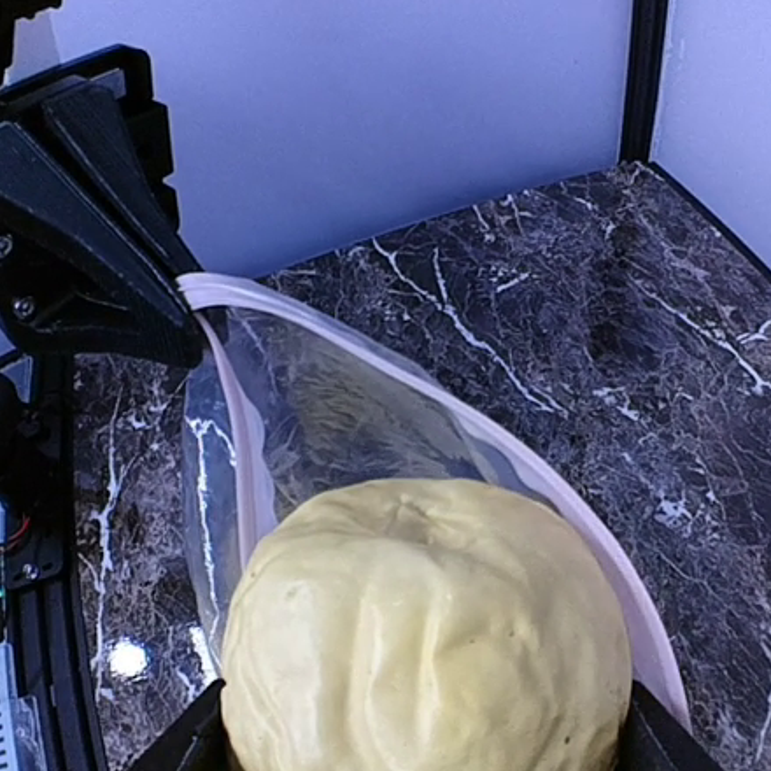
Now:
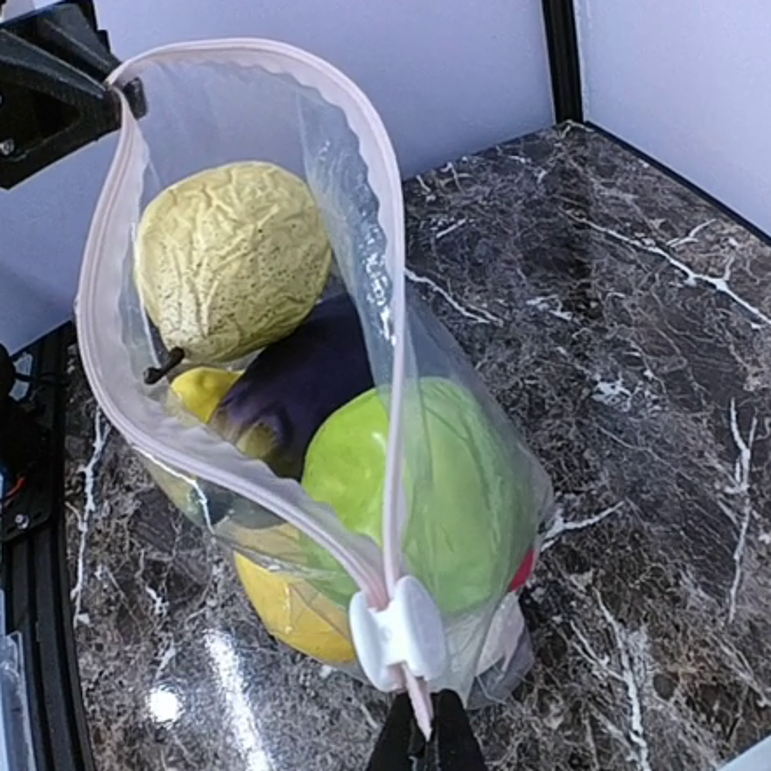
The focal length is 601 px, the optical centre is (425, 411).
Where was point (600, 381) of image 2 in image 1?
[663, 499]
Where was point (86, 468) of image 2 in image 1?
[101, 516]
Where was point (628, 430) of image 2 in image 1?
[686, 558]
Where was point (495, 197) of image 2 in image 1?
[560, 249]
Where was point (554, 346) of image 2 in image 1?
[620, 450]
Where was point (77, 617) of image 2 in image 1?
[100, 691]
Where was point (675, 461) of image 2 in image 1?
[727, 597]
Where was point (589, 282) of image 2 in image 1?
[658, 377]
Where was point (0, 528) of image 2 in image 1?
[4, 570]
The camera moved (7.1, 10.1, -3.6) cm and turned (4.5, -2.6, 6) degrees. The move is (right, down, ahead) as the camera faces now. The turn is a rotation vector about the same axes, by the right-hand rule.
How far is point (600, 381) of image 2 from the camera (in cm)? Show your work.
Same point in image 1: (663, 499)
Lens distortion: too large to triangulate
Estimated depth: about 44.5 cm
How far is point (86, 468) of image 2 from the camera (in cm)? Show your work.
Same point in image 1: (101, 516)
Lens distortion: too large to triangulate
Estimated depth: about 50.0 cm
